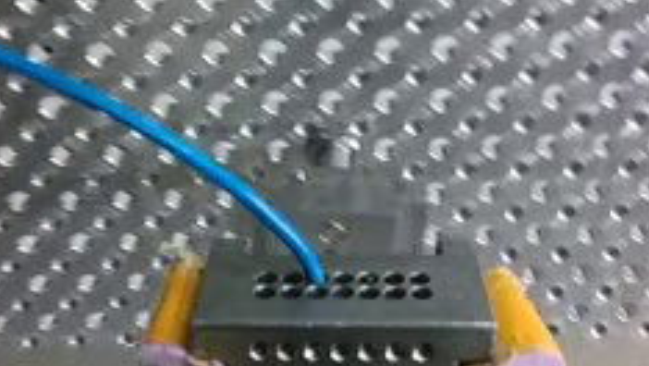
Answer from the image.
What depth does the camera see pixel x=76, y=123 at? 30.5 cm
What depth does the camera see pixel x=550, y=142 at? 30.8 cm
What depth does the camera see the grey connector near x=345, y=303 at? 11.7 cm
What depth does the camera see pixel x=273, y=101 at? 30.2 cm
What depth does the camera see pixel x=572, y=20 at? 28.2 cm
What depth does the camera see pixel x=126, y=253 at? 33.4 cm
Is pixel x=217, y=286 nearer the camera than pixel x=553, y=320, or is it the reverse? pixel x=217, y=286
